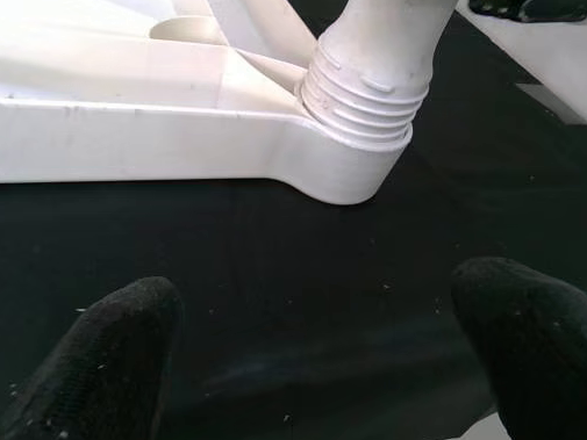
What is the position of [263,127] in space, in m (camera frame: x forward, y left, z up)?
(0.244, 0.015, 0.047)

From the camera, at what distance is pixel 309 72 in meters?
0.262

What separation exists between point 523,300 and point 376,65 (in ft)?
0.568

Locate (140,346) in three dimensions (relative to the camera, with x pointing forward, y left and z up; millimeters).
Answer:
(80, 25, -21)

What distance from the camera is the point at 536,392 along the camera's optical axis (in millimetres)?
73

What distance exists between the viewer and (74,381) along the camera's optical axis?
0.066 m

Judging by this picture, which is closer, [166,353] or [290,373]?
[166,353]

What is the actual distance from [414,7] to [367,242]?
120 mm

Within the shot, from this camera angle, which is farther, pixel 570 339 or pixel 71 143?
pixel 71 143

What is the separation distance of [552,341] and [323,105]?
199 millimetres

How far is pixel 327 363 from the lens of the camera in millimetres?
216

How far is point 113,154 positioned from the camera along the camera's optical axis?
8.96 inches

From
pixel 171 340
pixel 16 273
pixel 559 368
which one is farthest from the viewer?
pixel 16 273

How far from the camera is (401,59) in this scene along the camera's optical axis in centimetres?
22.6

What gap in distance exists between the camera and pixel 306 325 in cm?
22.5

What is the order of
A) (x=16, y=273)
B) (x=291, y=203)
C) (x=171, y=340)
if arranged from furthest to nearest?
(x=291, y=203) → (x=16, y=273) → (x=171, y=340)

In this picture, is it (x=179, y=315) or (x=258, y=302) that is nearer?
(x=179, y=315)

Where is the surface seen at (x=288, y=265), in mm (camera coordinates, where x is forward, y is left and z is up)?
(244, 2, -23)

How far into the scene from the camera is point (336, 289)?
243mm

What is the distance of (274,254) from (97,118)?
104 millimetres

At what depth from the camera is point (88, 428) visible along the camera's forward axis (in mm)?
64

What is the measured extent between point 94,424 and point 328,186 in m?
0.217
